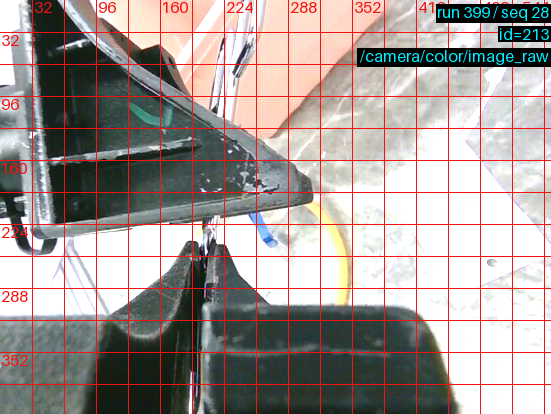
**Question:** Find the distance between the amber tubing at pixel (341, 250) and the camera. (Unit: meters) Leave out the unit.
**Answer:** 0.295

